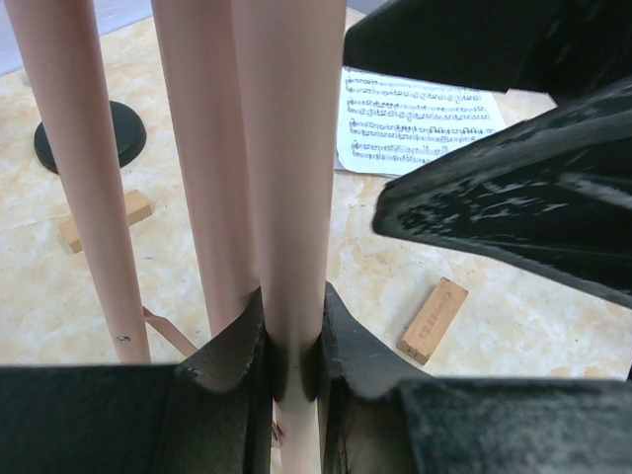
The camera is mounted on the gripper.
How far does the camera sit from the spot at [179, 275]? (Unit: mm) Somewhere near 356 mm.
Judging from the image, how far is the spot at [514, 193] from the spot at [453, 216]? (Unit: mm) About 12 mm.
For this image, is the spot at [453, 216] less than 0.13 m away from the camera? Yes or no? yes
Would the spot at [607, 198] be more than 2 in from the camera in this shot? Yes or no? yes
